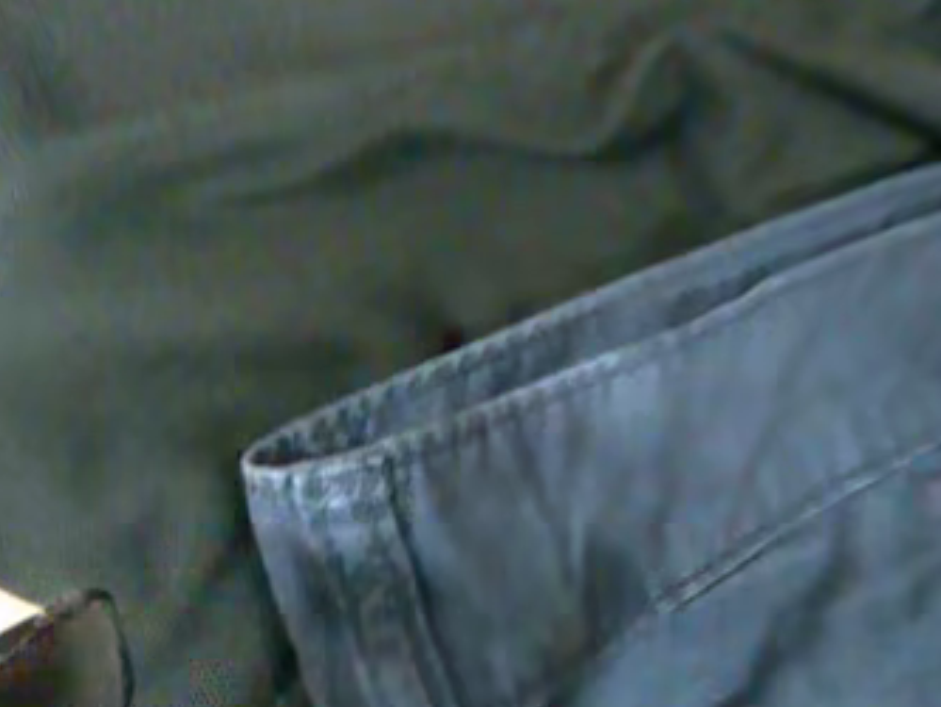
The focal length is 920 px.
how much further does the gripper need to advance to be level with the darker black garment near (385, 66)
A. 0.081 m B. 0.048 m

A

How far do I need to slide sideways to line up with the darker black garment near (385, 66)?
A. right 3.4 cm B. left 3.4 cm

B

